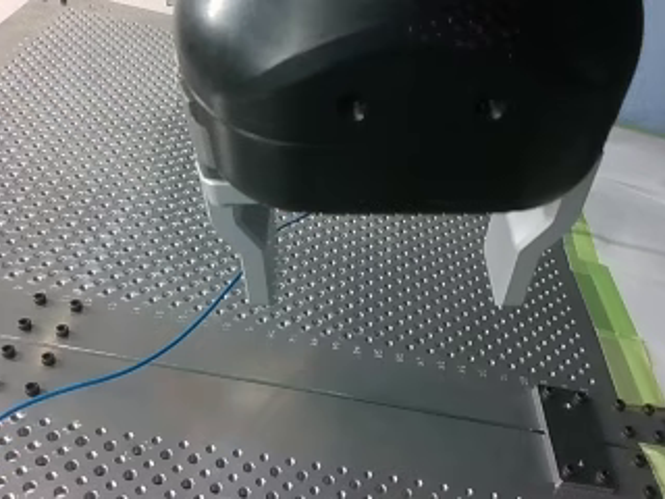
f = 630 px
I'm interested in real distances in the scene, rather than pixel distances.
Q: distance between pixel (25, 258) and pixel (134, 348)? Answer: Approximately 14.4 cm.
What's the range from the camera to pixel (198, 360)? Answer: Looks like 52.4 cm.
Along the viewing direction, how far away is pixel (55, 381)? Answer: That's 48.1 cm.
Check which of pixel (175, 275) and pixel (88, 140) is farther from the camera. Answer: The more distant is pixel (88, 140).
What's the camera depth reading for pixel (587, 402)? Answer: Looks like 57.6 cm.
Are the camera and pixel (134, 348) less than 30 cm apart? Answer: no
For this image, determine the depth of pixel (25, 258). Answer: 57.3 cm.
